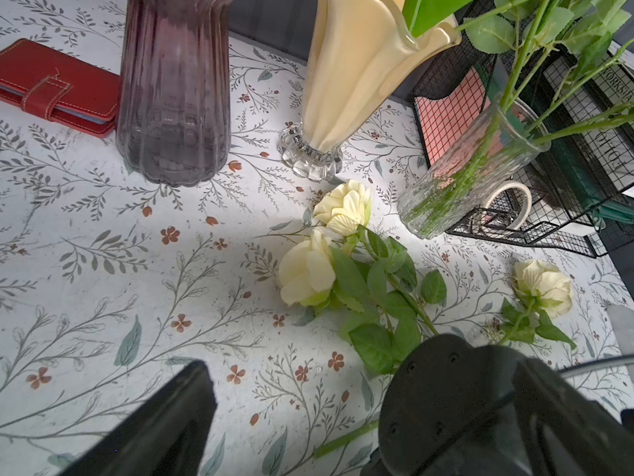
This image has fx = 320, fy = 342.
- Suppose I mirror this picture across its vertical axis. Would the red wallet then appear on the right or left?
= right
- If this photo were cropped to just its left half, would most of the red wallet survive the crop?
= yes
